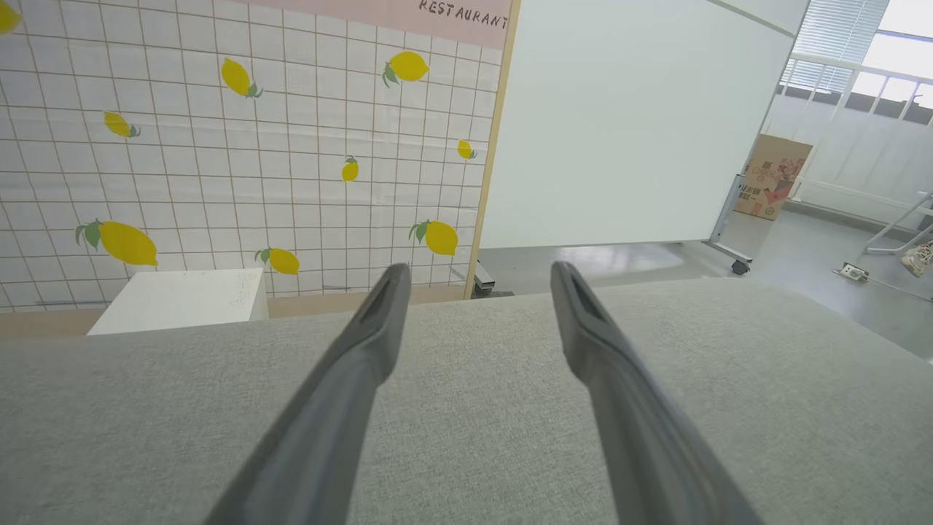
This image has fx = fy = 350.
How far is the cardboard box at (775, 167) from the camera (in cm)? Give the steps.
Real span ≈ 47.9 cm
Opposite edges: (755, 217), (787, 139)
Apparent span = √((787 - 755)² + (217 - 139)²) = 84 px
Distance = focal length · real span / apparent span = 350 · 47.9 / 84 = 199.6 cm
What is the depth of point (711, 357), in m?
0.29
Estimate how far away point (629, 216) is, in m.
1.28
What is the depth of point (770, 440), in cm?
21.8
